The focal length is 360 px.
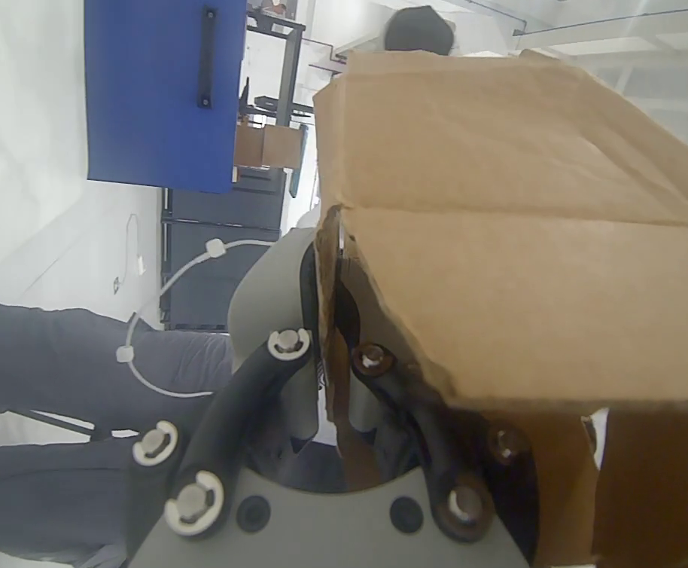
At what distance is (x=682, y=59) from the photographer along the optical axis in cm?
379.2

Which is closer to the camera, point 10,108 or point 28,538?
point 10,108

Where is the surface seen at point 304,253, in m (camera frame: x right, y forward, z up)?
(-0.014, 0.125, 0.011)

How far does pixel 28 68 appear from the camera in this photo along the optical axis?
28.1 cm

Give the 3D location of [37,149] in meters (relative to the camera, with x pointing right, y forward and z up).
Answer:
(-0.290, 0.314, 0.126)

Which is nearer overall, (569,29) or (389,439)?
(389,439)

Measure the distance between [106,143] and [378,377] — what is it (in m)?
0.575

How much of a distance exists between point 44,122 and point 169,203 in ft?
14.268

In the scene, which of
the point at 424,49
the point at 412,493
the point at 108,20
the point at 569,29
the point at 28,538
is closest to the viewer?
the point at 412,493

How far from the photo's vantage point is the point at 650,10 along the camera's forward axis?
3.743 meters

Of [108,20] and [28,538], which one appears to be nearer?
[108,20]

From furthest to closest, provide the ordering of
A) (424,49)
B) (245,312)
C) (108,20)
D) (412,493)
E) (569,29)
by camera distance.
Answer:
(569,29)
(108,20)
(424,49)
(245,312)
(412,493)

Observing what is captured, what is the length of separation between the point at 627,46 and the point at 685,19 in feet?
2.392

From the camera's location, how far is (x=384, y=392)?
0.275ft

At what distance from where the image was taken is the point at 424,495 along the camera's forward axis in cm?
6.4

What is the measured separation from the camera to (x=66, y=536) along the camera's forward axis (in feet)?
1.759

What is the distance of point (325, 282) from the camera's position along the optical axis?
112 millimetres

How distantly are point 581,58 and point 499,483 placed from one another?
6.399 m

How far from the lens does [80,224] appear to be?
2081mm

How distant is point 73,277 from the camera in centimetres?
202.1

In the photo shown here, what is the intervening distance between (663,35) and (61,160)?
18.573 feet

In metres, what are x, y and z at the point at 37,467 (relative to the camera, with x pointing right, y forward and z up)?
(-0.482, 0.540, -0.290)

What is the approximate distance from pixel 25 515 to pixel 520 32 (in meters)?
7.041
